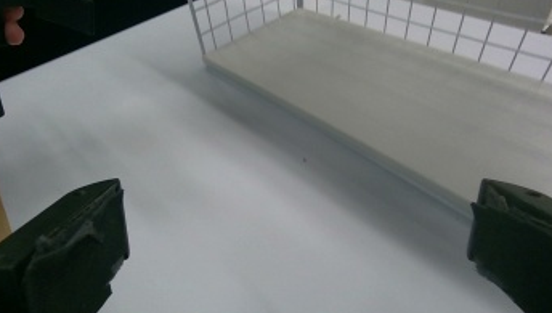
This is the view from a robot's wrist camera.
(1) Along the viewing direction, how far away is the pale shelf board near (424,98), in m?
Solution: It's roughly 0.293 meters from the lens.
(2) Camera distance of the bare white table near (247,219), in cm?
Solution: 24.5 centimeters or so.
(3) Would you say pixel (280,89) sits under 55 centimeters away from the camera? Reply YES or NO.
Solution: YES
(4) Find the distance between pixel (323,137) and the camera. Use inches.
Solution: I'd say 11.6 inches.
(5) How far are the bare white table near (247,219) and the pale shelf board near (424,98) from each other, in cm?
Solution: ~17.6 centimeters
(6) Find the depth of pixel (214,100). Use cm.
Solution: Around 35.2 centimeters.
